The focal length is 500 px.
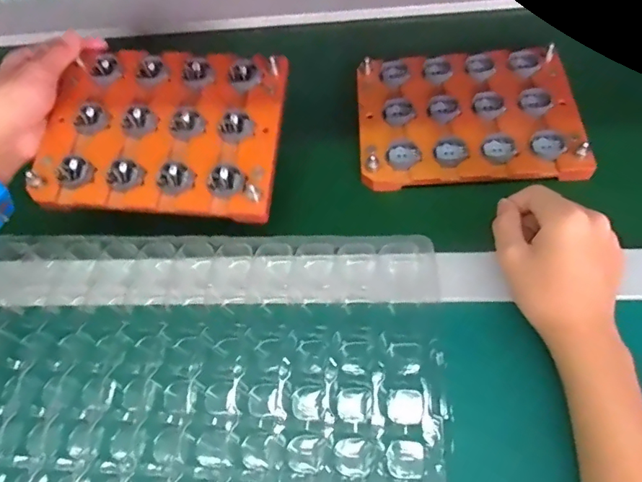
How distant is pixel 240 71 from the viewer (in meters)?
0.42

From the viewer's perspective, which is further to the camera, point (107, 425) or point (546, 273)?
point (107, 425)

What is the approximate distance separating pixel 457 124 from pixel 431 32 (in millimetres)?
188

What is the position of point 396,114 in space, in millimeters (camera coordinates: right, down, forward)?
(69, -116, 459)

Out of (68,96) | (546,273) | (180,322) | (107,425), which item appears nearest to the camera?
(546,273)

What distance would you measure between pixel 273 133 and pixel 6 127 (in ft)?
0.67

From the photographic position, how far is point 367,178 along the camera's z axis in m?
0.43

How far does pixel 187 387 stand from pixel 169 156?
0.593 feet

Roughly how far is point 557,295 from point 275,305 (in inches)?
7.71

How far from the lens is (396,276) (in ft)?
1.26

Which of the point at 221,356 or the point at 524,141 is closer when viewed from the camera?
the point at 221,356

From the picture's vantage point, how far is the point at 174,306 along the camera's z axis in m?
0.39

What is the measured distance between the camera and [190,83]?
16.77 inches

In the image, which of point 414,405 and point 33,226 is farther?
point 33,226

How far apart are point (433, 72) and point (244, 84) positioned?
0.598ft

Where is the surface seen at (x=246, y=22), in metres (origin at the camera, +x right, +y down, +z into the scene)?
(-0.086, -0.251, 0.579)

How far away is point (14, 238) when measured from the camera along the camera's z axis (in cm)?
40.7

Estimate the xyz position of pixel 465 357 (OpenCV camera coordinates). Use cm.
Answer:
(9.7, 7.8, 33.7)

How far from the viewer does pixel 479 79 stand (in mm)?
469

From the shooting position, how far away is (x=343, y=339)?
1.199 ft

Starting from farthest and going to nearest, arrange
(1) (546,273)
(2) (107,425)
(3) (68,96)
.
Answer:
(3) (68,96), (2) (107,425), (1) (546,273)

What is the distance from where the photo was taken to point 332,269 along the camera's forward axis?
0.39 m

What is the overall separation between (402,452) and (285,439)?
0.08 m
